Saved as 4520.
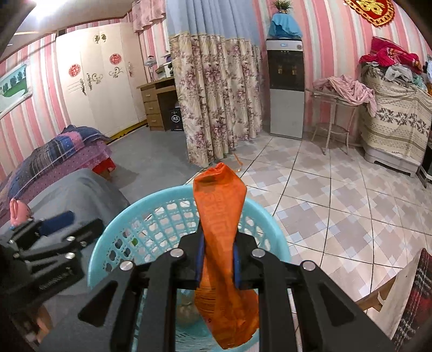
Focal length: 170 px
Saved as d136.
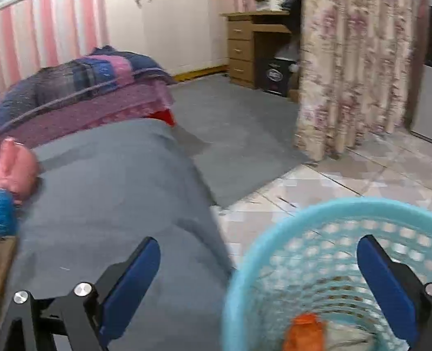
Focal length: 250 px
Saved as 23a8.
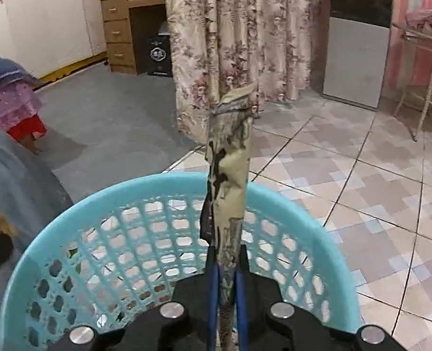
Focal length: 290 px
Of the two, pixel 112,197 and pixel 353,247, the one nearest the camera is pixel 112,197.
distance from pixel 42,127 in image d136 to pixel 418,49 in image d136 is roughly 89.4 inches
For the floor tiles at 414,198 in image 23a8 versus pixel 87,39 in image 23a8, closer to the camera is the floor tiles at 414,198 in image 23a8.
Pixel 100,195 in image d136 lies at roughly 11.8 inches from the camera.
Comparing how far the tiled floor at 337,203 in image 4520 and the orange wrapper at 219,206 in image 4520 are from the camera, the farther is the tiled floor.
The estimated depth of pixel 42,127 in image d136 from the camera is 39.2 inches.
